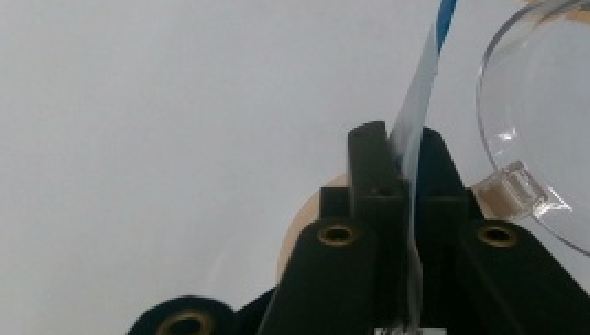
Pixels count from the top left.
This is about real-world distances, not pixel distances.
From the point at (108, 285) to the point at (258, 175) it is 4 in.
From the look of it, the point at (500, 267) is 3 in from the camera.
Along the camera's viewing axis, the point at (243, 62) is 11 in out.
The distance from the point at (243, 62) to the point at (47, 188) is 5 in.
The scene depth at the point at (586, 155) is 11 in.
